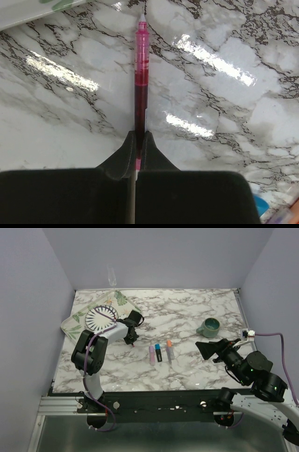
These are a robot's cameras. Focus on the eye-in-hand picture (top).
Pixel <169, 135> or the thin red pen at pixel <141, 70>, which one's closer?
the thin red pen at pixel <141, 70>

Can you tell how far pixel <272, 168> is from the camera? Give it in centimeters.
approximately 18.6 centimeters

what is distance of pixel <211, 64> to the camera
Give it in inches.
approximately 5.2 inches

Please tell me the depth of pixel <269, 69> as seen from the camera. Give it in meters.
approximately 0.138 meters

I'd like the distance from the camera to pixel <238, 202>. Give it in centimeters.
approximately 3.1 centimeters

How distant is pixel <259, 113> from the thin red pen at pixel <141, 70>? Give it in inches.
approximately 4.3 inches

